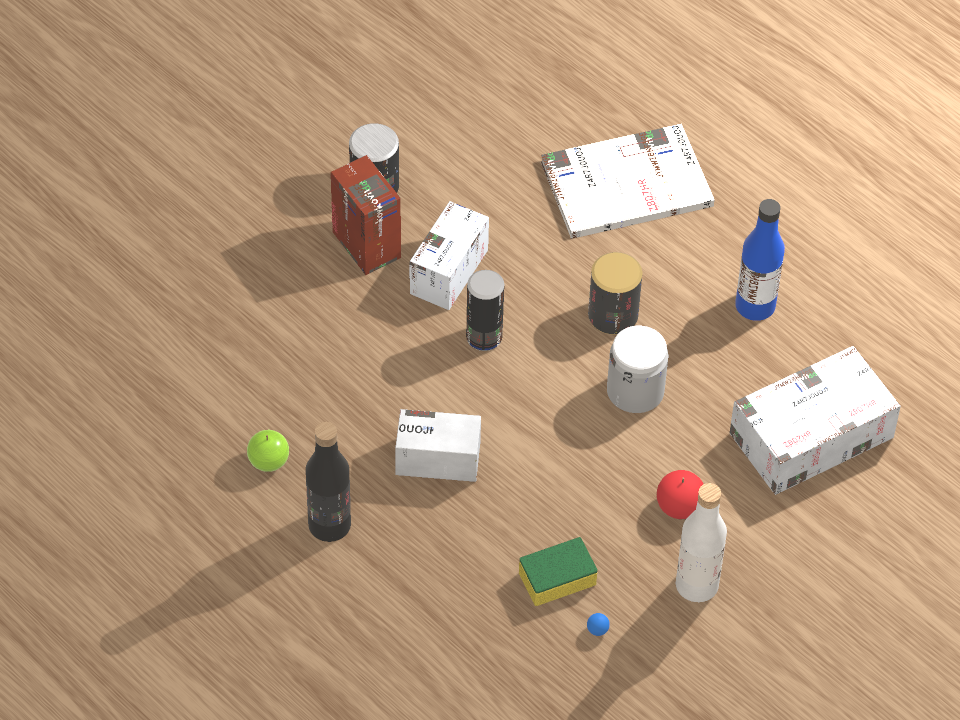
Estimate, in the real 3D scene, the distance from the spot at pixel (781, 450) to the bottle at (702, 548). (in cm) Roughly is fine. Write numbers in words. twenty-four centimetres
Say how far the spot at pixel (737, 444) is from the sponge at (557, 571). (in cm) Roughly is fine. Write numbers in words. thirty-six centimetres
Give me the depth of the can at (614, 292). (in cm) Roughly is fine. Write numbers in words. four hundred fifty-two centimetres
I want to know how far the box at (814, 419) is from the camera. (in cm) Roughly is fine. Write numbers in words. four hundred forty-three centimetres
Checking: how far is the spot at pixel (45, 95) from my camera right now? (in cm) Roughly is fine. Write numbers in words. four hundred eighty-six centimetres
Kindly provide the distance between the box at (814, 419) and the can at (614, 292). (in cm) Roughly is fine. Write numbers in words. thirty-four centimetres
